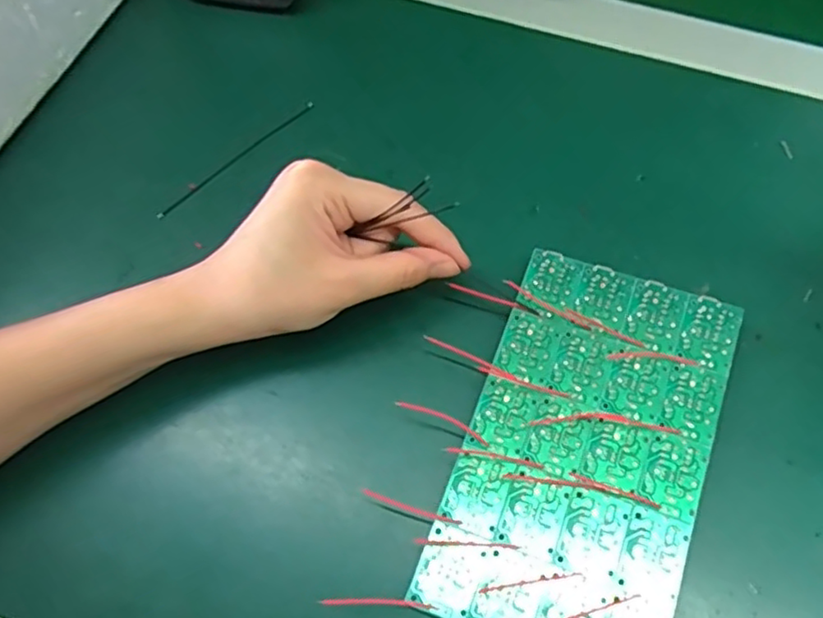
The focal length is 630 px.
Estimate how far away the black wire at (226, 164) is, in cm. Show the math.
Endpoints: (156, 217), (313, 102)
Real span ≈ 11.1 cm
Span in the image = √((313 - 156)² + (217 - 102)²) = 195 px
Depth = focal length · real span / span in the image = 630 · 11.1 / 195 = 35.9 cm
